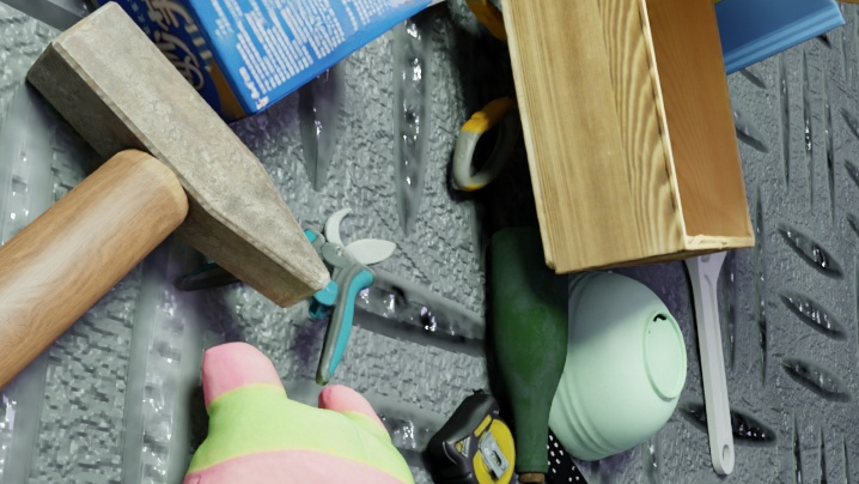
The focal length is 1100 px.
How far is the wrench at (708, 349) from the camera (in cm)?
105.5
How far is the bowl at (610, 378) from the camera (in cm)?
83.7
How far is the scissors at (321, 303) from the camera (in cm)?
59.0
